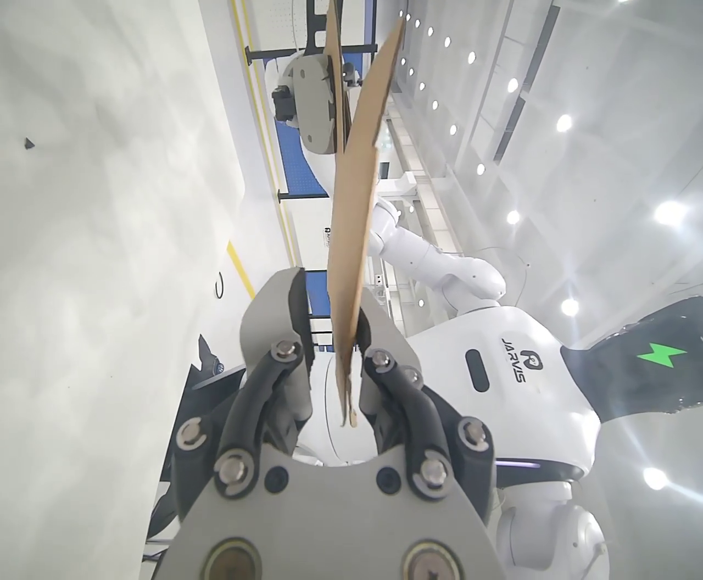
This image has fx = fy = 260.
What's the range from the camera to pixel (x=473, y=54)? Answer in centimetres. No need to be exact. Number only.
468
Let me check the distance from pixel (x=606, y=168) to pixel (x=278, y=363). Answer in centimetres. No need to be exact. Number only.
500
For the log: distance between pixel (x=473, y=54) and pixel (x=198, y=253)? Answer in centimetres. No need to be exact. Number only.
684
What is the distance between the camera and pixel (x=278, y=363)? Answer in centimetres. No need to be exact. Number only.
9
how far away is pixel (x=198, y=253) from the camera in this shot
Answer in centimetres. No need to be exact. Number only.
42
